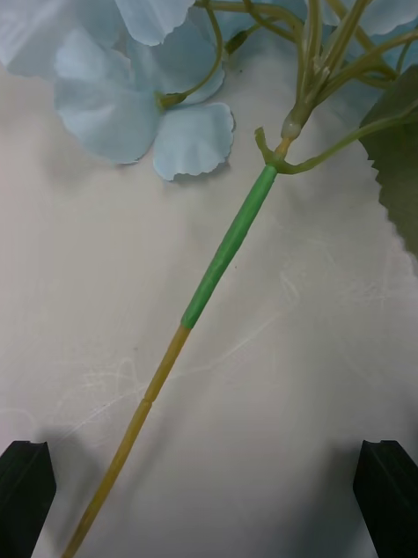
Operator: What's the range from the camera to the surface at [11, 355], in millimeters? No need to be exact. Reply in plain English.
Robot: The surface at [11, 355] has a depth from the camera of 108 millimetres.
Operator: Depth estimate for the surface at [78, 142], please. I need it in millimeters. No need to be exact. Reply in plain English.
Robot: From where the picture was taken, the surface at [78, 142] is about 119 millimetres away.
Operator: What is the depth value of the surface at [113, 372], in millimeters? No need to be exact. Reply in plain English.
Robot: As far as I can tell, the surface at [113, 372] is 108 millimetres from the camera.
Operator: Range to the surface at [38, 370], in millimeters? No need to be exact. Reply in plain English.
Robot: The camera is separated from the surface at [38, 370] by 108 millimetres.
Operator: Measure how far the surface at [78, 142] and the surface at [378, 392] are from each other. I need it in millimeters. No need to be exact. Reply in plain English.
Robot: The straight-line distance between the surface at [78, 142] and the surface at [378, 392] is 130 millimetres.
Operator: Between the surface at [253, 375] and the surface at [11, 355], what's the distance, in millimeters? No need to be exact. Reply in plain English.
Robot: distance from the surface at [253, 375] to the surface at [11, 355] is roughly 77 millimetres
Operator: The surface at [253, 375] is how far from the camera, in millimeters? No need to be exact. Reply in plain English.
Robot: The surface at [253, 375] lies at roughly 110 millimetres from the camera.
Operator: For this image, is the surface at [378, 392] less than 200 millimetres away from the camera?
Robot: yes
